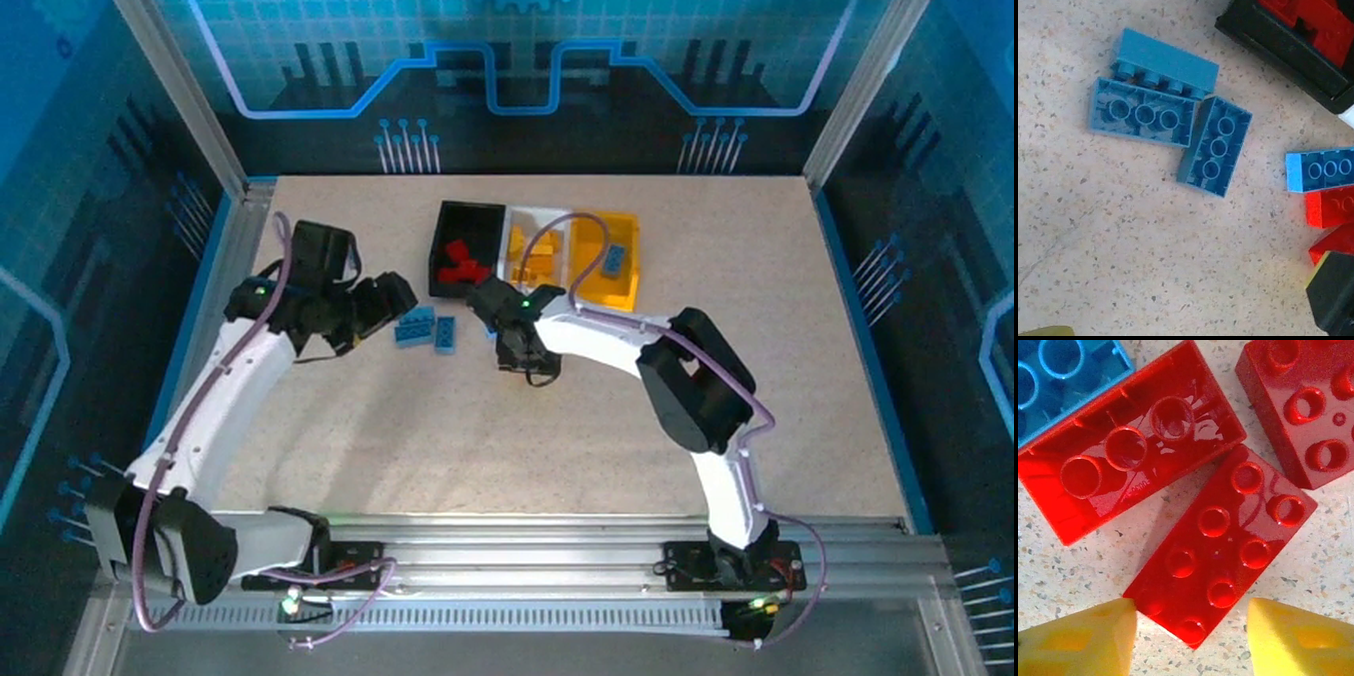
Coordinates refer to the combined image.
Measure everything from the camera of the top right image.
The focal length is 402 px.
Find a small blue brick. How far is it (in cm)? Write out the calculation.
Pixel: (1323, 168)
Opposite edges: (1322, 149), (1325, 188)
Size in pixels = √((1325 − 1322)² + (188 − 149)²) = 39 px
True size ≈ 3.2 cm
Depth = focal length × true size / size in pixels = 402 × 3.2 / 39 = 33.0 cm
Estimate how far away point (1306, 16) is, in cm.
28.9
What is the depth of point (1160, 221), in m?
0.28
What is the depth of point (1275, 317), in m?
0.34
